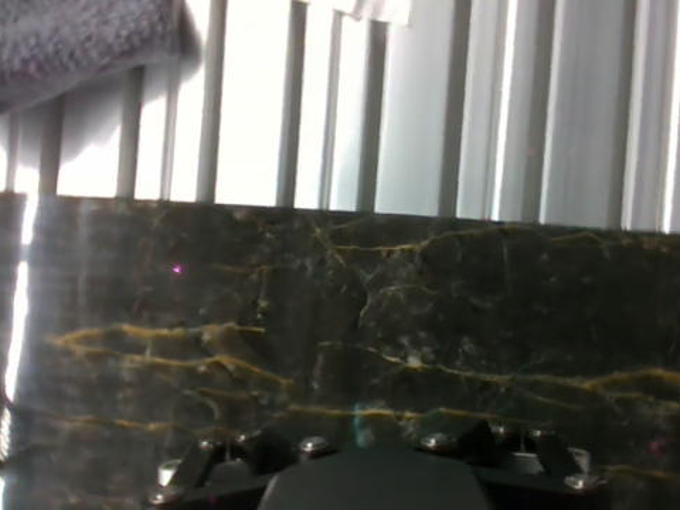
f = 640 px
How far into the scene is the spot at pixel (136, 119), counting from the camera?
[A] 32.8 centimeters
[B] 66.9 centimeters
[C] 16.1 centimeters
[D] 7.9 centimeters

A

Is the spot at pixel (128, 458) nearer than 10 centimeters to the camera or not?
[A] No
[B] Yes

A

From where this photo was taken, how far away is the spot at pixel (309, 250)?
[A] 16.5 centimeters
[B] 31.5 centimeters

B

